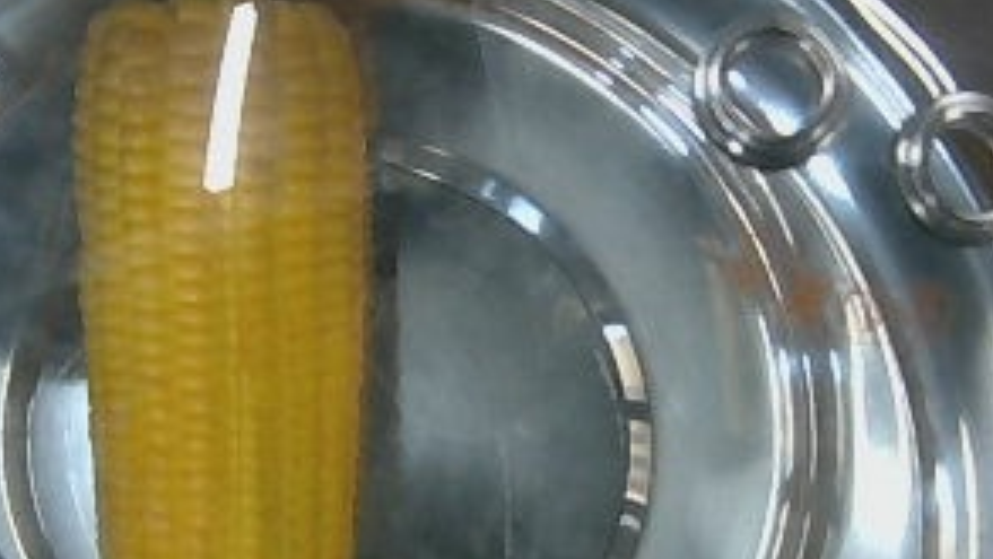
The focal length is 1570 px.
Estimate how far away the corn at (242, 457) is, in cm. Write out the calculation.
True size ≈ 4.7 cm
Edge pixels: (96, 457), (357, 457)
Size in pixels = 357 - 96 = 261 px
Depth = focal length · true size / size in pixels = 1570 · 4.7 / 261 = 28.3 cm
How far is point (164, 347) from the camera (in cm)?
27.0
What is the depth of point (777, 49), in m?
0.218
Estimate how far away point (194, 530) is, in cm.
27.7
